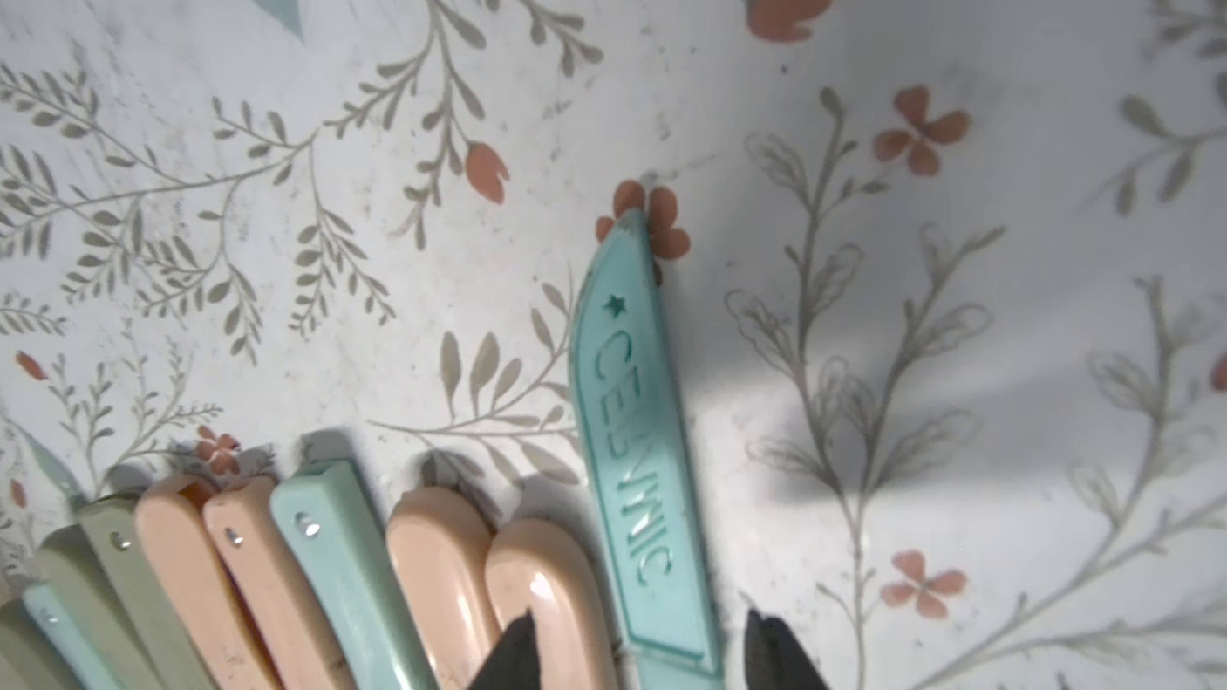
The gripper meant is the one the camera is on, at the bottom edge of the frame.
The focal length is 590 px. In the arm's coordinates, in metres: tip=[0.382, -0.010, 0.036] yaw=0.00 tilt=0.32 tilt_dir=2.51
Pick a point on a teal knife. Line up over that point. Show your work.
Teal knife: at (638, 458)
Going straight down, the gripper lands at: (684, 565)
Gap right in the image ≈ -0.009 m
Gap up in the image ≈ 0.021 m
Image right, in the arm's axes = (cos(yaw), sin(yaw)) = (cos(0.00), sin(0.00)) = (1.000, 0.000)
Image up, in the arm's axes = (-sin(yaw), cos(yaw)) = (0.000, 1.000)
Move = gap right · image right + gap up · image up = -0.009 · (1.000, 0.000) + 0.021 · (0.000, 1.000) = (-0.009, 0.021) m
Goal = tip + move = (0.382, -0.010) + (-0.009, 0.021) = (0.373, 0.011) m
Distance to move = √((-0.009)² + 0.021²) = 0.023 m
Lined up before the move (within 0.02 m)? 0.023 ≥ 0.02, so no
